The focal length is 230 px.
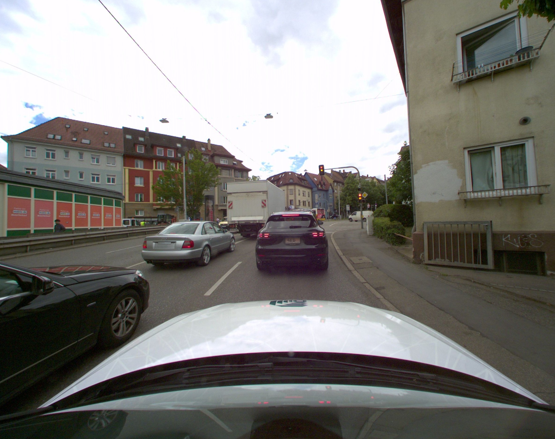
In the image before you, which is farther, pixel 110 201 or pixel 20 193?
pixel 110 201

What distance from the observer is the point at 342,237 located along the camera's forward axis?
1291 cm

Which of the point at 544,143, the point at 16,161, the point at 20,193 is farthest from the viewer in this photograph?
the point at 16,161

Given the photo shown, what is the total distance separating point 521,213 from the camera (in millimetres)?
4970

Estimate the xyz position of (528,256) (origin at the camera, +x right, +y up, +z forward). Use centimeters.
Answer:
(569, -83, 495)

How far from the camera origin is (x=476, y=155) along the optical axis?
558 cm

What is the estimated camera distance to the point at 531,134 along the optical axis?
4854 mm

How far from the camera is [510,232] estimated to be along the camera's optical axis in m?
5.02

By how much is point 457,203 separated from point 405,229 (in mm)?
3453

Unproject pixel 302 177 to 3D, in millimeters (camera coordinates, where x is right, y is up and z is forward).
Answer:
(8557, 14128, 77056)

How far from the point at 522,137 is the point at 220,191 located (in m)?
52.6

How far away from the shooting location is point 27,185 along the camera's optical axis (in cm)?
1227

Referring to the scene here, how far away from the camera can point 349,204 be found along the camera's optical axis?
204 ft

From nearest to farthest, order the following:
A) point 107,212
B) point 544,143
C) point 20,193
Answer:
point 544,143
point 20,193
point 107,212

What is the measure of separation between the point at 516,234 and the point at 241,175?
198 ft

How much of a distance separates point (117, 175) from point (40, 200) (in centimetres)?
3527

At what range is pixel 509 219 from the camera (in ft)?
16.7

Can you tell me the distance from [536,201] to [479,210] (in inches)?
38.8

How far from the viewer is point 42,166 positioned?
37574mm

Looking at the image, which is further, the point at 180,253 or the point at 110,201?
the point at 110,201

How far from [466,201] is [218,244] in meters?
7.39

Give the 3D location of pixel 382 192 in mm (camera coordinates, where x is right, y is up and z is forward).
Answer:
(36114, 9048, 76644)

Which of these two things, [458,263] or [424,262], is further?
[424,262]
